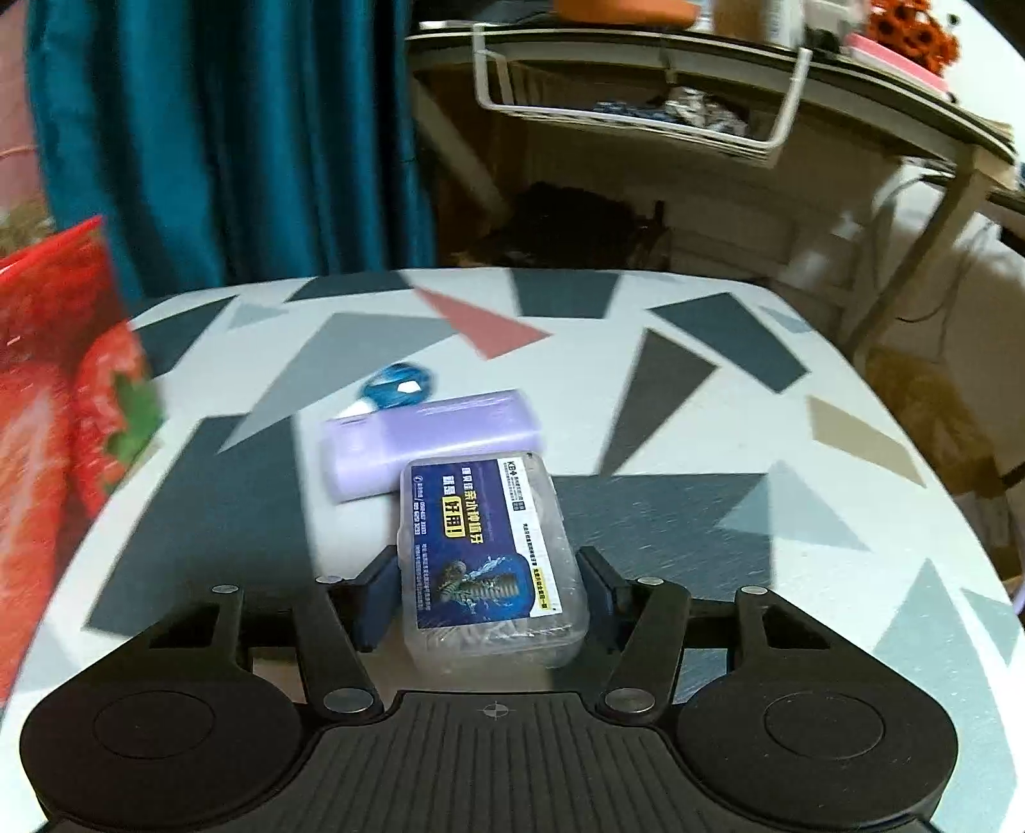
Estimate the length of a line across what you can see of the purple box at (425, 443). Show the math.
True span ≈ 9.3 cm
Opposite edges: (320, 465), (536, 421)
Apparent span = √((536 - 320)² + (465 - 421)²) = 220 px
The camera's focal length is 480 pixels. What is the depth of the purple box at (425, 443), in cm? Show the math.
Depth = focal length × true span / apparent span = 480 × 9.3 / 220 = 20.3 cm
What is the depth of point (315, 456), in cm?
22.6
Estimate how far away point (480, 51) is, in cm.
40.4
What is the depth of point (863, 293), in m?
0.698
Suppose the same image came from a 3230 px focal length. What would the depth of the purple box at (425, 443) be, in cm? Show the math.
Depth = focal length × true span / apparent span = 3230 × 9.3 / 220 = 136.5 cm
